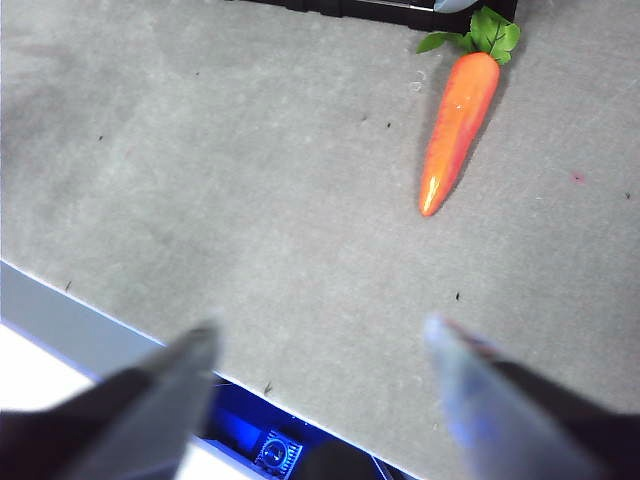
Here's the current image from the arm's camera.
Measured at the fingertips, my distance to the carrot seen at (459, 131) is twenty-seven centimetres.
